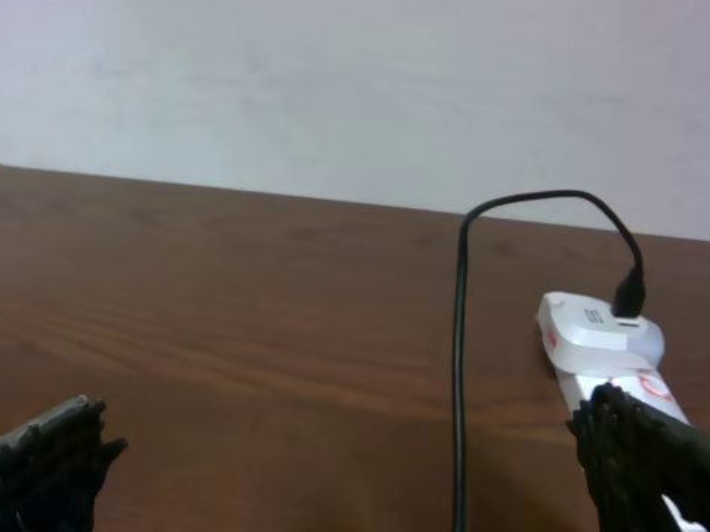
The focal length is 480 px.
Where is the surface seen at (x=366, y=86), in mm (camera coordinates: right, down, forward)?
(12, -209, 559)

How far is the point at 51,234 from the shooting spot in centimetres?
50.6

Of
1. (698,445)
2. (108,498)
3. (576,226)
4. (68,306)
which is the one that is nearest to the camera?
(698,445)

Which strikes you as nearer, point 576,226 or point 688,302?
point 688,302

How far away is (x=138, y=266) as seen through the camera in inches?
18.10

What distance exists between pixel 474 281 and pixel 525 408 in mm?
159

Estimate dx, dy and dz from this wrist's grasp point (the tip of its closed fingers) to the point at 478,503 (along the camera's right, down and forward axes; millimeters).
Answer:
(74, 98, 176)

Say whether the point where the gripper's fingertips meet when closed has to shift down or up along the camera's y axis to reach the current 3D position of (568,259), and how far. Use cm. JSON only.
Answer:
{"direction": "up", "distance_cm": 4.1}

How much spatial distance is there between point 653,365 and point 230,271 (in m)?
0.35

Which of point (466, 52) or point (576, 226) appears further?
point (576, 226)

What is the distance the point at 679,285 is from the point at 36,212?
2.311ft

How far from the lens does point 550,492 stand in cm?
27.9

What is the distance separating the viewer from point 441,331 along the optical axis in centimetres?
40.0

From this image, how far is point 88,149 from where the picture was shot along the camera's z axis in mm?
640

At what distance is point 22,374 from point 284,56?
419mm

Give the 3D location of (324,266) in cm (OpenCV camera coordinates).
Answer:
(-3.1, 0.1, 47.9)

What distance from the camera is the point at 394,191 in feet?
2.04

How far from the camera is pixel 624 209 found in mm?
607

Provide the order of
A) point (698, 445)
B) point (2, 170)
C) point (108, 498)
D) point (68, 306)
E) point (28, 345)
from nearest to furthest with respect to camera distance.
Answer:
point (698, 445)
point (108, 498)
point (28, 345)
point (68, 306)
point (2, 170)

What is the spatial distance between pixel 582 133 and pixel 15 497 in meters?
0.62

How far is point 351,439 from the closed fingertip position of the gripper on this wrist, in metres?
0.22

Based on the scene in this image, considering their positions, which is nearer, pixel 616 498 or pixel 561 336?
pixel 616 498

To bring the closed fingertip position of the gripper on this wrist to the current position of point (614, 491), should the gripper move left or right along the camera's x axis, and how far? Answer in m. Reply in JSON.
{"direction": "right", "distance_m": 0.047}

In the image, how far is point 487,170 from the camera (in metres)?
0.60

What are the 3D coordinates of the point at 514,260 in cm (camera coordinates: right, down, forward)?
(16.4, -0.6, 50.7)

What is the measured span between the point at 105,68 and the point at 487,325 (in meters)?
0.55

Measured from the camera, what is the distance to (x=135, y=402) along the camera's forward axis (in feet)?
1.03
